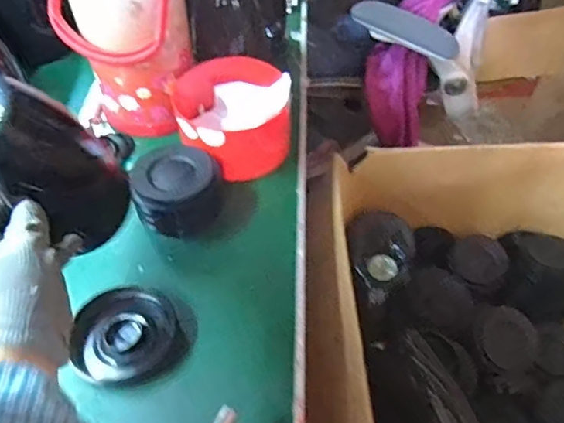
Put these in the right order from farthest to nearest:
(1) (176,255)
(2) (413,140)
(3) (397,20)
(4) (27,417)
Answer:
(2) (413,140) → (3) (397,20) → (1) (176,255) → (4) (27,417)

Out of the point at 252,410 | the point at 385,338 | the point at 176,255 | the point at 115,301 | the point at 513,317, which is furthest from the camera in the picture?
the point at 513,317

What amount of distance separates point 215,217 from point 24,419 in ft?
1.60

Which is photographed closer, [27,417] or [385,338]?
[27,417]

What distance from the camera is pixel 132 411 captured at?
0.57 m

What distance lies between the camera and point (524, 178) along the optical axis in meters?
0.95

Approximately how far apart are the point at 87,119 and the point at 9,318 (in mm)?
592

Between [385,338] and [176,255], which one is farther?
[385,338]

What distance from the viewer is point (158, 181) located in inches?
27.67

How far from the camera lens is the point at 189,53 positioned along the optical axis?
818 mm

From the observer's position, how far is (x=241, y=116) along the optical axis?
815 mm

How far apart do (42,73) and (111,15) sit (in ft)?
0.97

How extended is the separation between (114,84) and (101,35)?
2.71 inches

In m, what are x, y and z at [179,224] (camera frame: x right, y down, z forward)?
(-0.143, 0.020, 0.732)

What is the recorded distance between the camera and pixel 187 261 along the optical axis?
0.71m

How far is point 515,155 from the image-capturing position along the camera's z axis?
0.92 m

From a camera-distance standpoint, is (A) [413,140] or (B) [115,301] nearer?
(B) [115,301]

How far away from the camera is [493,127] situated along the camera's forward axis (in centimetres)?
191.4

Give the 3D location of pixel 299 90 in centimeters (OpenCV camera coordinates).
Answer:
(3.7, -22.3, 94.2)

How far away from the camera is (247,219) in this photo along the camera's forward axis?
764 millimetres

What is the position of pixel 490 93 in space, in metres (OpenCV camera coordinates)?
(0.873, -0.487, 2.042)

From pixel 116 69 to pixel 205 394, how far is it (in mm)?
490

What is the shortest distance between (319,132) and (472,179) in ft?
2.98
